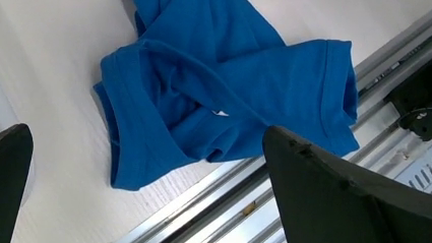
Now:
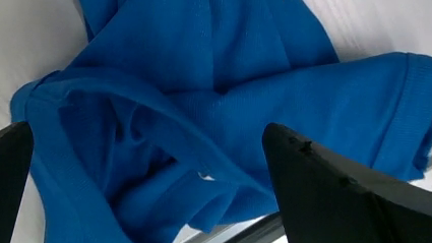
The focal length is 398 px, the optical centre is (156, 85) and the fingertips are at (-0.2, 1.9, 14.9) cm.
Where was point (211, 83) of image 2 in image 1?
[215, 57]
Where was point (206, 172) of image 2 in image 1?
[220, 108]
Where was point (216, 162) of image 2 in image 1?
[227, 98]
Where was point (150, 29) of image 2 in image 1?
[179, 23]
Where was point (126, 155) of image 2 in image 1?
[165, 107]
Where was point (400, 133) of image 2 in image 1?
[332, 82]
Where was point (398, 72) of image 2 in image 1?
[322, 50]
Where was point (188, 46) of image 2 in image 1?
[201, 34]
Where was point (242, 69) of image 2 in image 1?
[232, 49]
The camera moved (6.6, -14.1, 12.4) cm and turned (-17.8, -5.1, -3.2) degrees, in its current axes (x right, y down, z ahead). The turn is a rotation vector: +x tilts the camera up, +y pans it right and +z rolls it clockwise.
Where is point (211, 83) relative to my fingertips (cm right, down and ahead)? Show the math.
Same point in image 1: (215, 57)
Lens distortion: small
Without the rotation = (215, 57) rotated by (17.8, 5.1, 3.2) degrees = (263, -71)
Shift in y = -71 - 83 = -154 px
Pixels from centre = -71 - 85 = -156 px
Depth = (focal length · move down - pixels from centre · move ahead) / shift = (398 · (-14.1) - (-156) · 12.4) / (-154) = (-5611.8 - (-1934.4)) / (-154) = -3677.4 / (-154) = 23.9 cm
Right of the camera = (x - centre x) · depth / focal length = (211 - 156) · 23.9 / 398 = 3.3 cm
Down from the camera = (y - centre y) · depth / focal length = (83 - 85) · 23.9 / 398 = -0.1 cm
From the fingertips = (right, down, depth) - fingertips = (3.3, -0.1, 23.9) - (-0.2, 1.9, 14.9) = (3.5, -2.0, 9.0) cm
Between the fingers? no
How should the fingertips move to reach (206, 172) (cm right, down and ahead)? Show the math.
Same point in image 1: (220, 108)
Lens distortion: small
Without the rotation = (220, 108) rotated by (17.8, 5.1, 3.2) degrees = (262, -14)
Shift in y = -14 - 172 = -186 px
Pixels from centre = -14 - 85 = -99 px
Depth = (focal length · move down - pixels from centre · move ahead) / shift = (398 · (-14.1) - (-99) · 12.4) / (-186) = (-5611.8 - (-1227.6)) / (-186) = -4384.2 / (-186) = 23.6 cm
Right of the camera = (x - centre x) · depth / focal length = (206 - 156) · 23.6 / 398 = 3.0 cm
Down from the camera = (y - centre y) · depth / focal length = (172 - 85) · 23.6 / 398 = 5.2 cm
From the fingertips = (right, down, depth) - fingertips = (3.0, 5.2, 23.6) - (-0.2, 1.9, 14.9) = (3.2, 3.3, 8.7) cm
Between the fingers? no
